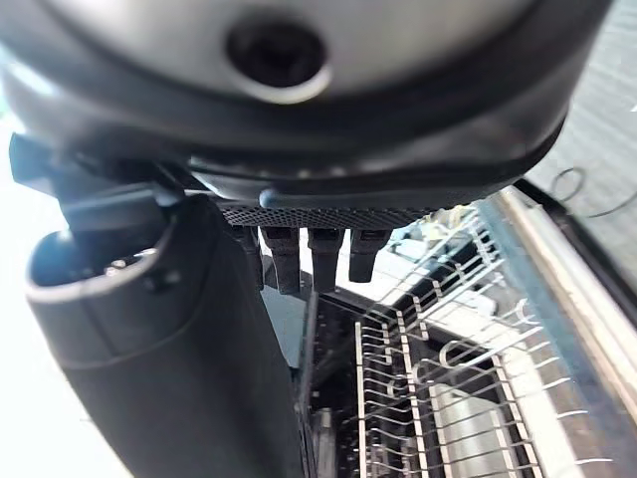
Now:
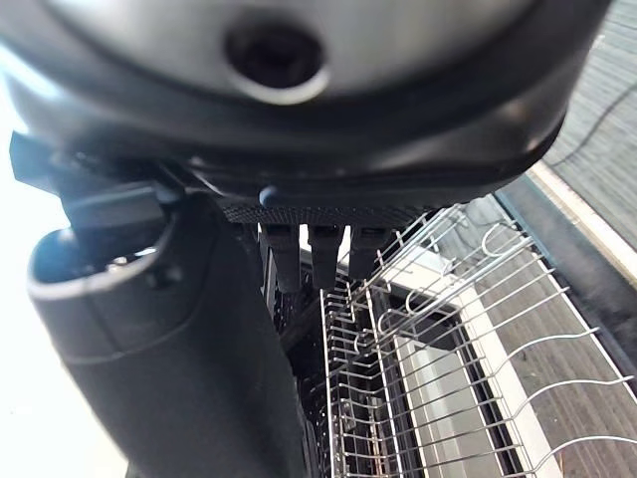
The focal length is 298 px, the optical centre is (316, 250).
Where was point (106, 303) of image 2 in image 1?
on the gripper
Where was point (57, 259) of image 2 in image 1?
on the gripper
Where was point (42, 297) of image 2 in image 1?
on the gripper
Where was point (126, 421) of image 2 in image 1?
on the gripper
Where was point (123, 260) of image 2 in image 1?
on the gripper
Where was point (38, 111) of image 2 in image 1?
on the gripper
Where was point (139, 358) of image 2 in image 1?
on the gripper
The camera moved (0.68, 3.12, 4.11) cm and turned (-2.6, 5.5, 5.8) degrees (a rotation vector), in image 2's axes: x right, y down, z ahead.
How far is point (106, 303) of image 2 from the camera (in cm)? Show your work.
Same point in image 1: it moves with the camera, so can't triangulate
Depth by eye ≈ 4.6 cm
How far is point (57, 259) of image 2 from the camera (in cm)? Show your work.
Same point in image 1: it moves with the camera, so can't triangulate
Depth by eye ≈ 5.2 cm
